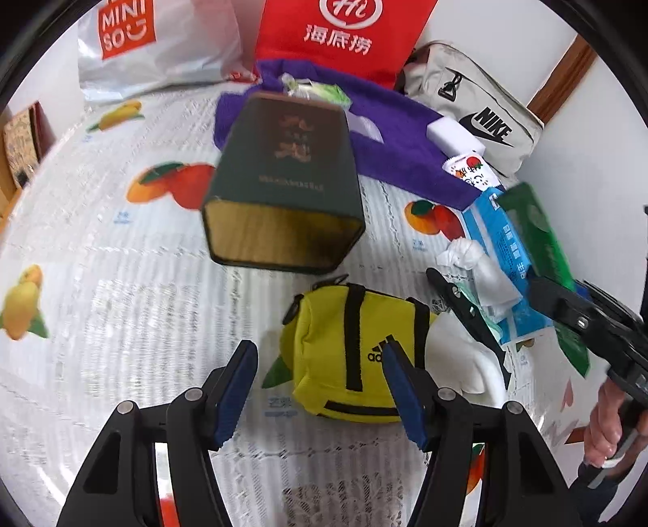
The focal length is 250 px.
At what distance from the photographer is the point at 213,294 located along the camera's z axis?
14.0 cm

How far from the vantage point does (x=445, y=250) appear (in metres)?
0.217

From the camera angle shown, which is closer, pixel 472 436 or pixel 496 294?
pixel 472 436

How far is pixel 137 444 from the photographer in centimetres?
4.8

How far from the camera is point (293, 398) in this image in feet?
0.418

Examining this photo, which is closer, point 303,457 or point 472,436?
point 472,436

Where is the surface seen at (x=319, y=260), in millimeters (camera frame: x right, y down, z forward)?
(0, -13, 149)

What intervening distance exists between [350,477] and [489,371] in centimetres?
11.1

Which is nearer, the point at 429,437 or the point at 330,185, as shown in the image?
the point at 429,437

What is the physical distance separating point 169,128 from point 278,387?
26.1cm

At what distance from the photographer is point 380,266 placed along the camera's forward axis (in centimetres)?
18.4

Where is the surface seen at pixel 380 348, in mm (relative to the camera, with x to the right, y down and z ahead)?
(34, 37, 134)

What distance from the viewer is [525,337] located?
16.5cm

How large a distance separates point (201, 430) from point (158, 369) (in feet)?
0.242

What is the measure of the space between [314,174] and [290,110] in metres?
0.069

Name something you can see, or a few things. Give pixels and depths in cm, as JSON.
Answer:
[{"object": "soft yellow pouch", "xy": [352, 357], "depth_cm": 12.5}]

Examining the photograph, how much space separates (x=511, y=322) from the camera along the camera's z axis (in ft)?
0.587

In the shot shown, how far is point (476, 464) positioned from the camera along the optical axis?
5.11 inches
